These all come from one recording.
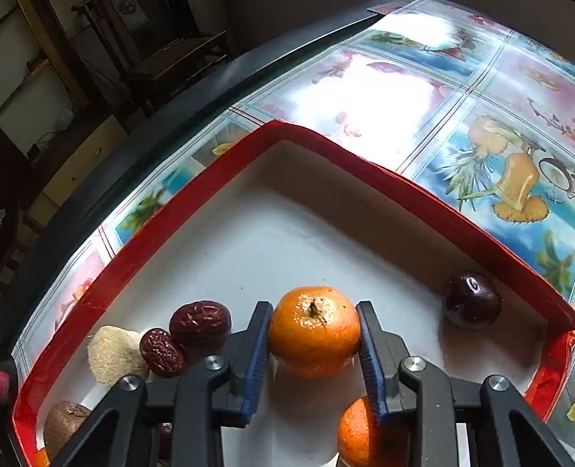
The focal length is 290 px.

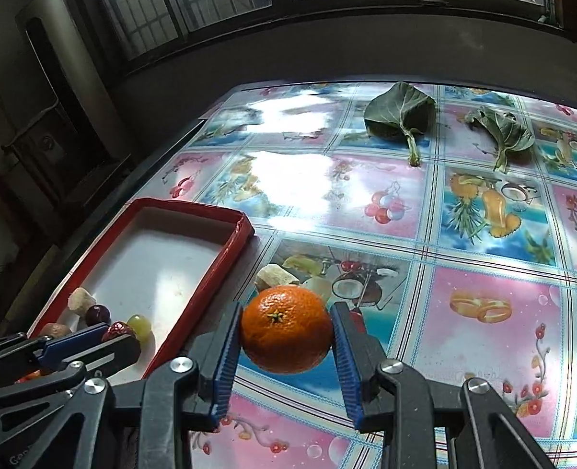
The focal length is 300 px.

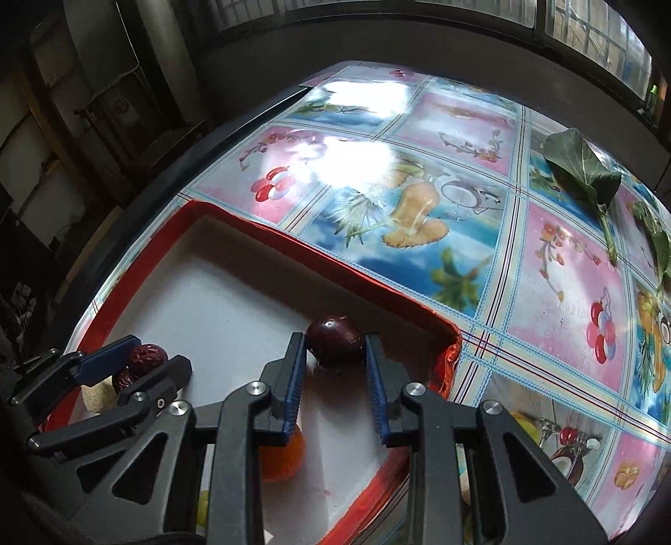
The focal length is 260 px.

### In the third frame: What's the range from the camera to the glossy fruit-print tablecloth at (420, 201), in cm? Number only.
17.7

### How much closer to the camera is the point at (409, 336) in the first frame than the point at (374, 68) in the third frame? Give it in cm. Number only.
20.7

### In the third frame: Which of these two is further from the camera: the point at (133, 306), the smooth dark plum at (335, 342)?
point at (133, 306)

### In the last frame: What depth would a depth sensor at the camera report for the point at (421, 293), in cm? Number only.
14.1

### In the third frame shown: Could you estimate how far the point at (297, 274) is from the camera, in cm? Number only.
14.6

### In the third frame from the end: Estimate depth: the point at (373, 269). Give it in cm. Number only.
13.3

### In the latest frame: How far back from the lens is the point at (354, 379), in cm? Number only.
11.9

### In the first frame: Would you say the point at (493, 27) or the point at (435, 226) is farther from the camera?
point at (493, 27)

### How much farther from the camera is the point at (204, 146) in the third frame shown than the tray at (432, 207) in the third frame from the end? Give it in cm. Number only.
14.7

